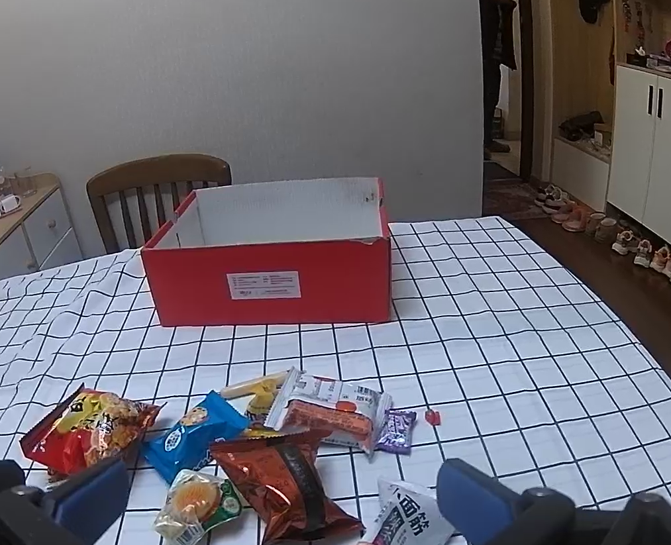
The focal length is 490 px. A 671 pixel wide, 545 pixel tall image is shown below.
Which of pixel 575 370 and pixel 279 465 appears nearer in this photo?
pixel 279 465

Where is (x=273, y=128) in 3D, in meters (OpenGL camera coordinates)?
(-0.169, 0.418, -1.375)

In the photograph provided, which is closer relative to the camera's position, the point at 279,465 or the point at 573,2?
the point at 279,465

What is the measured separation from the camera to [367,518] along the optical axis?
1.101 ft

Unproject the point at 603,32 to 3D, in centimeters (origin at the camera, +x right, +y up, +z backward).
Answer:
(173.1, 160.0, -256.3)

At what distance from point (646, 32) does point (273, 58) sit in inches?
86.32

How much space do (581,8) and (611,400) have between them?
317.2 centimetres

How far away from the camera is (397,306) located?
59.7 centimetres

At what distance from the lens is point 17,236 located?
3.313 ft

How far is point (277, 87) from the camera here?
52.02 inches

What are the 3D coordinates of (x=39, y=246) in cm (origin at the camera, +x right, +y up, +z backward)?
(-76.5, 9.3, -112.4)

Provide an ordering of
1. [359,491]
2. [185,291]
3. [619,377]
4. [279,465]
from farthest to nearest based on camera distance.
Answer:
1. [185,291]
2. [619,377]
3. [359,491]
4. [279,465]

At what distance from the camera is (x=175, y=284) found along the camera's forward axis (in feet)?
1.82

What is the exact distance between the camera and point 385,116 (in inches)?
55.42

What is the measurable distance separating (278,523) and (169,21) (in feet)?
4.28

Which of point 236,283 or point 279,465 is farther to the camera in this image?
point 236,283

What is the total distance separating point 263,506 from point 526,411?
10.17 inches

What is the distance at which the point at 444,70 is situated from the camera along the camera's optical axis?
4.479 feet

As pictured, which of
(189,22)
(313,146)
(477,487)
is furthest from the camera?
(313,146)

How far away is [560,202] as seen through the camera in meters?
2.80

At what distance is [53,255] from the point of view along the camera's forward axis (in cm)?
119.6

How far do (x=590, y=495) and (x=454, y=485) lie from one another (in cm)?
30.5

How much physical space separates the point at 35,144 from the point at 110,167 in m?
0.26
